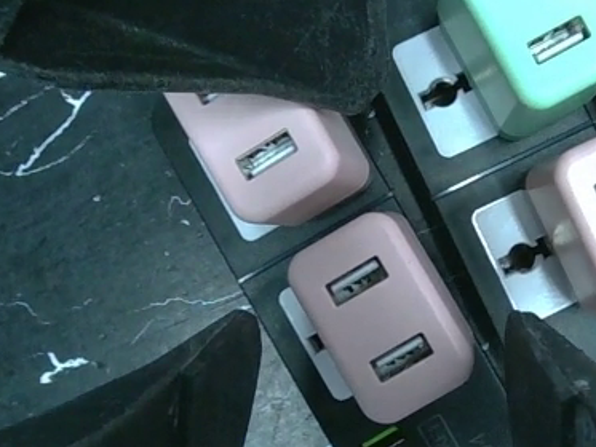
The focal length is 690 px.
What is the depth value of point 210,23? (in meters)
0.115 m
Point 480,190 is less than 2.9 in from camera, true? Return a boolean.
false
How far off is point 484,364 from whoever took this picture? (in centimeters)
17.7 cm
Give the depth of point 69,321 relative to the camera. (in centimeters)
23.2 cm
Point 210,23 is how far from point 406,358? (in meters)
0.071 m
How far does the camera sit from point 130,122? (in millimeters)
231 mm
